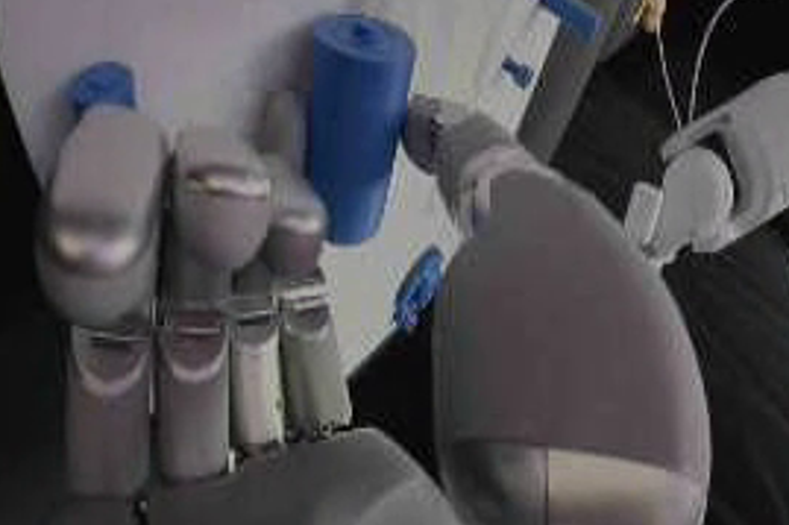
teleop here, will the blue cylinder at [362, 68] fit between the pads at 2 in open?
yes
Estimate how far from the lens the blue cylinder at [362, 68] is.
4.4 in or so.
